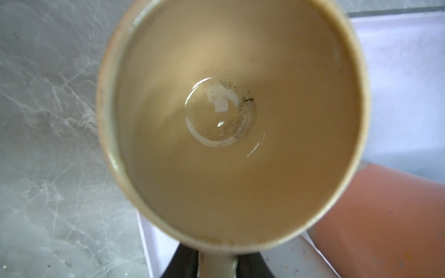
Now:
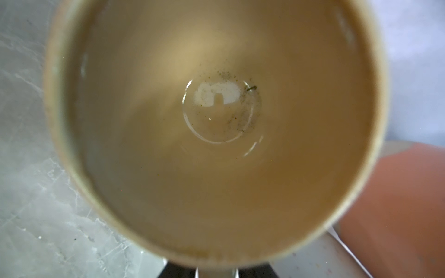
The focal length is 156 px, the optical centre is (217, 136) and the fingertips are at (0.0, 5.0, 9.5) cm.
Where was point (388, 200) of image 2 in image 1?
[355, 211]
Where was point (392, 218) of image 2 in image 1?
[357, 225]
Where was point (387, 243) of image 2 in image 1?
[354, 247]
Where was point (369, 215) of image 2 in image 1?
[341, 223]
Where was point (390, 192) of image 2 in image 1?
[356, 204]
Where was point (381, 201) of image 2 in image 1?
[350, 212]
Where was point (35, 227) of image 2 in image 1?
[1, 254]
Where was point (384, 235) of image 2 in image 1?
[352, 240]
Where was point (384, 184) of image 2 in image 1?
[351, 198]
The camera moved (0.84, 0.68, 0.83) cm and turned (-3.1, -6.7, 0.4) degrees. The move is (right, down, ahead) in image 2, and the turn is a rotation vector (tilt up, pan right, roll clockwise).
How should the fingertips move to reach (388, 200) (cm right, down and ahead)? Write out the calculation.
Same point in image 1: (355, 211)
Lens distortion: small
Without the rotation = (355, 211) rotated by (3.1, 6.7, -0.4) degrees = (388, 208)
Shift in y = 208 − 200 = 8 px, too small to triangulate
Depth ≈ 8.3 cm
Right of the camera ≈ 9.1 cm
Down from the camera ≈ 3.2 cm
Offset = (right, down, depth) − fingertips = (9.1, 3.2, 8.3) − (0.0, 5.0, 9.5) = (9.1, -1.8, -1.2) cm
Between the fingers? no
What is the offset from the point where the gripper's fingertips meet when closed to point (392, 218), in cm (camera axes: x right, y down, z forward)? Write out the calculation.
Same point in image 1: (357, 225)
Lens distortion: small
Without the rotation = (357, 225) rotated by (3.1, 6.7, -0.4) degrees = (389, 223)
Shift in y = 223 − 218 = 5 px, too small to triangulate
Depth ≈ 7.9 cm
Right of the camera ≈ 8.8 cm
Down from the camera ≈ 3.9 cm
Offset = (right, down, depth) − fingertips = (8.8, 3.9, 7.9) − (0.0, 5.0, 9.5) = (8.8, -1.1, -1.6) cm
Between the fingers? no
